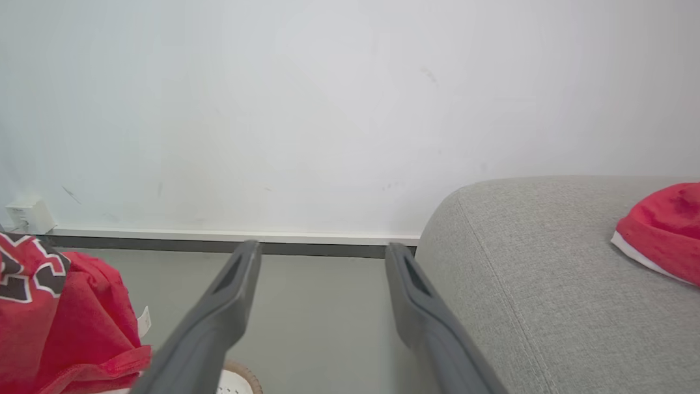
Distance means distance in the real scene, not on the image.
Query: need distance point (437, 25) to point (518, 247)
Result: 43.6 centimeters
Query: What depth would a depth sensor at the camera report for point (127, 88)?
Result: 65.8 centimeters
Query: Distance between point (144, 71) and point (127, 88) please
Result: 5.9 centimeters
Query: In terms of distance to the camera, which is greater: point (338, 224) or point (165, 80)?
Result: point (338, 224)
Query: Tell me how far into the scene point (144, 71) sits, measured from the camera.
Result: 64.2 centimeters
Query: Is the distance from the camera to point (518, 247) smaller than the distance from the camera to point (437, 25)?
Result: yes
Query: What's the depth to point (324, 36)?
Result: 60.4 centimeters
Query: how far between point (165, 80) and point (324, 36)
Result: 33.7 centimeters
